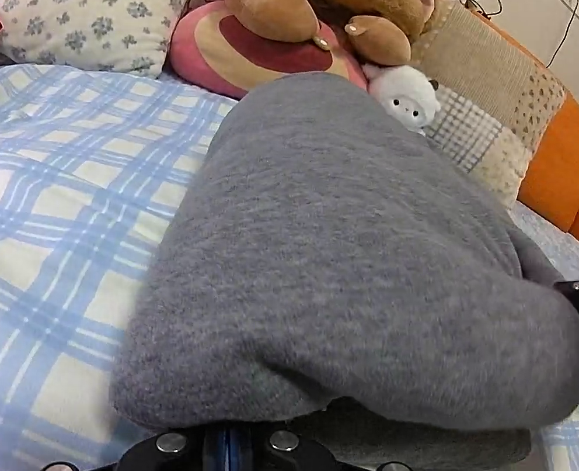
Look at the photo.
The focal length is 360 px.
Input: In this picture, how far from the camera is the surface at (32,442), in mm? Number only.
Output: 77
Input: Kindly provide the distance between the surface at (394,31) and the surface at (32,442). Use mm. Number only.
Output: 657
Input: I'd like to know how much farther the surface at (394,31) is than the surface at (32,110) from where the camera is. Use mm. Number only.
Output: 219
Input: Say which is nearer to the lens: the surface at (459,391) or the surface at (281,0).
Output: surface at (459,391)
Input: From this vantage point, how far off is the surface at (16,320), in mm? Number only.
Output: 108
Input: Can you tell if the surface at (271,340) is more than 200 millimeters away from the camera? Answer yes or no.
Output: no
